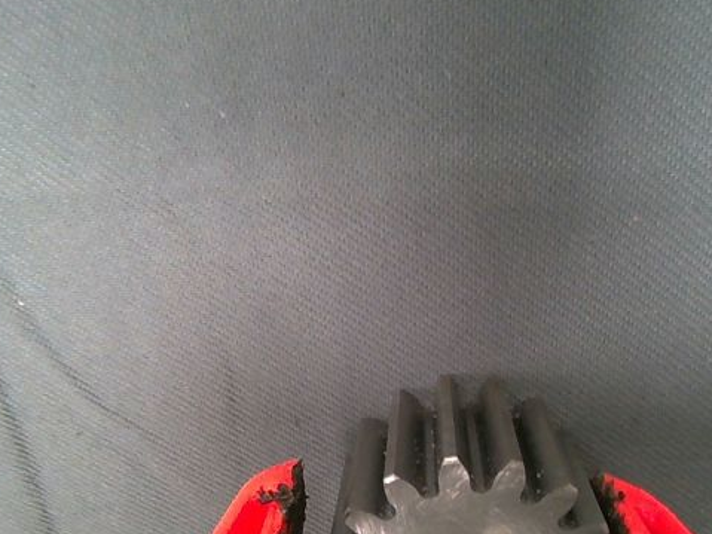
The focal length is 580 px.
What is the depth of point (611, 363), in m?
0.102
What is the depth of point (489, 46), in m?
0.082
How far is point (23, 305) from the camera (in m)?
0.101
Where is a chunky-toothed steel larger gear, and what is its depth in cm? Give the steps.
Position in the image: (471, 525)
Edges: (331, 532), (601, 515)
Size in pixels = sqrt((601 - 331)**2 + (532 - 515)**2) = 271 px
True size ~ 3.8 cm
Distance = focal length * true size / size in pixels = 580 * 3.8 / 271 = 8.1 cm
